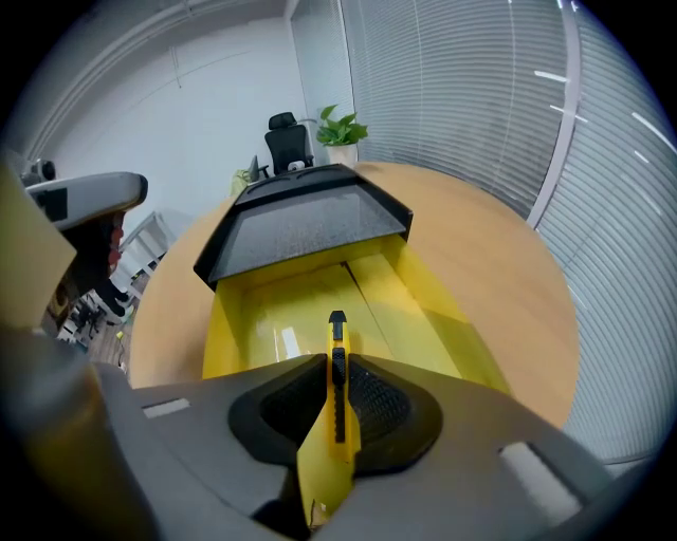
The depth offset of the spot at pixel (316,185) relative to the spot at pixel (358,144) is -733 millimeters.
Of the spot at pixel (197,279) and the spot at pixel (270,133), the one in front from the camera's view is the spot at pixel (197,279).
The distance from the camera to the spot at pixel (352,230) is 164 millimeters.
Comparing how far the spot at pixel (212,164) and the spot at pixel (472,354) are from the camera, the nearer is the spot at pixel (472,354).
